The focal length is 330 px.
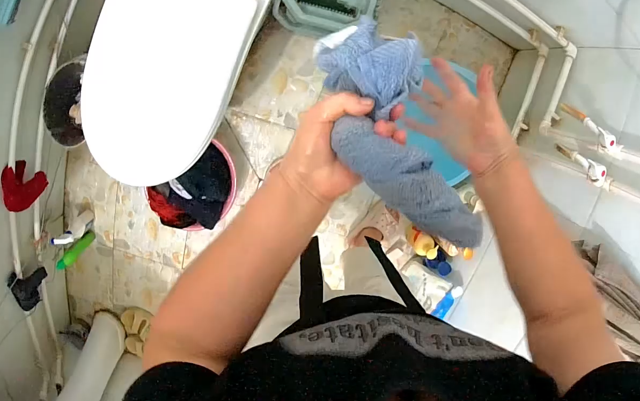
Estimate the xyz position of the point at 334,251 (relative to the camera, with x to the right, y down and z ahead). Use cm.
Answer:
(4.9, 17.8, 115.3)

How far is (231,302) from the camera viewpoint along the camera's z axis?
0.759ft

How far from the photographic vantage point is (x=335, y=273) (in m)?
1.165

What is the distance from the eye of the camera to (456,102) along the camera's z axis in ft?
1.110

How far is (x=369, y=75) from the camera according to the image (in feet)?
0.805

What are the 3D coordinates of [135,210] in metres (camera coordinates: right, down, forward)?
(-0.653, 0.024, 1.024)

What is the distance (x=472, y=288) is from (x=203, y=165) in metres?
0.869

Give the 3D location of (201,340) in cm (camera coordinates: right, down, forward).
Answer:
(-9.1, 9.9, 21.6)

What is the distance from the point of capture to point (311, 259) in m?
0.485

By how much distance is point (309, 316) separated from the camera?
375 mm

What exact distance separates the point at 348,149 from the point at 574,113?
22.80 inches

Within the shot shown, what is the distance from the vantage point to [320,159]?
271mm

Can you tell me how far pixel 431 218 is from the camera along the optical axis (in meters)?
0.266

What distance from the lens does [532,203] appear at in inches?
10.93
